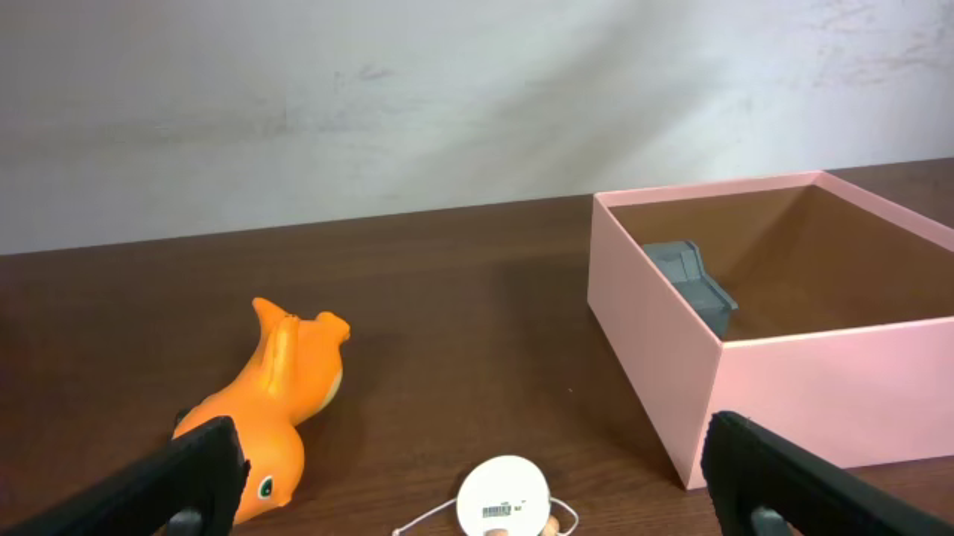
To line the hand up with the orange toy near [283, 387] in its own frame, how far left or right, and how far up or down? left 112 millimeters / down 112 millimeters
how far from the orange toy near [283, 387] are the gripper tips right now approximately 217 millimeters
